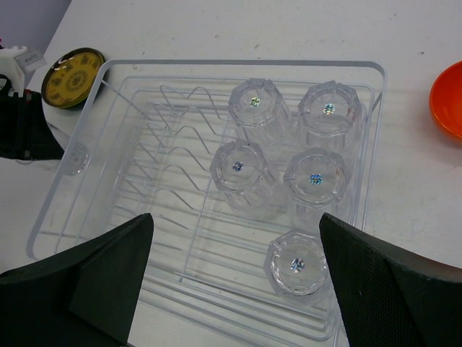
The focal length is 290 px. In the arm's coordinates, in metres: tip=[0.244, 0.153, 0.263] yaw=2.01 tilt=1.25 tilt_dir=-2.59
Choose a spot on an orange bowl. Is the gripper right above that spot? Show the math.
Orange bowl: pixel (446, 90)
Where the gripper would land: (281, 243)
Error right in the image ~ 0.199 m
Error up in the image ~ 0.183 m
Image right, in the arm's axes = (cos(yaw), sin(yaw)) = (cos(2.01), sin(2.01)) = (-0.425, 0.905)
Image up, in the arm's axes = (-sin(yaw), cos(yaw)) = (-0.905, -0.425)
Move = error right * image right + error up * image up = 0.199 * (-0.425, 0.905) + 0.183 * (-0.905, -0.425) = (-0.250, 0.102) m
New position = tip + move = (0.244, 0.153) + (-0.250, 0.102) = (-0.006, 0.255) m
Distance to move = sqrt((-0.250)**2 + 0.102**2) = 0.270 m
Lined up (within 0.02 m)? 0.270 >= 0.02, so no
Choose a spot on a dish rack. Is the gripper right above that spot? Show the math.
Dish rack: pixel (153, 129)
Where the gripper would land: (281, 243)
Error right in the image ~ -0.236 m
Error up in the image ~ 0.221 m
Image right, in the arm's axes = (cos(yaw), sin(yaw)) = (cos(2.01), sin(2.01)) = (-0.425, 0.905)
Image up, in the arm's axes = (-sin(yaw), cos(yaw)) = (-0.905, -0.425)
Move = error right * image right + error up * image up = -0.236 * (-0.425, 0.905) + 0.221 * (-0.905, -0.425) = (-0.100, -0.308) m
New position = tip + move = (0.244, 0.153) + (-0.100, -0.308) = (0.144, -0.155) m
Distance to move = sqrt((-0.100)**2 + (-0.308)**2) = 0.324 m
Lined up (within 0.02 m)? 0.324 >= 0.02, so no
